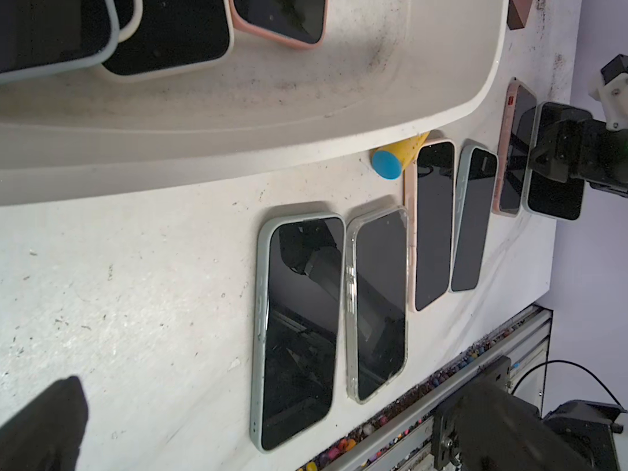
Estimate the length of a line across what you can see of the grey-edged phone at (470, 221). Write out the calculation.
True size ≈ 15.0 cm
Edges: (460, 290), (481, 148)
Size in pixels = sqrt((481 - 460)^2 + (290 - 148)^2) = 144 px
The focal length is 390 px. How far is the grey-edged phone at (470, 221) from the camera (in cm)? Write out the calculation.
Distance from the camera = focal length * true size / size in pixels = 390 * 15.0 / 144 = 40.6 cm
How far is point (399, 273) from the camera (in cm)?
34.8
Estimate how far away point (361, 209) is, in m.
0.319
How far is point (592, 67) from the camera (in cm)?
64.3
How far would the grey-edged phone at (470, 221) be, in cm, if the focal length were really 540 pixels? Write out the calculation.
Distance from the camera = focal length * true size / size in pixels = 540 * 15.0 / 144 = 56.2 cm
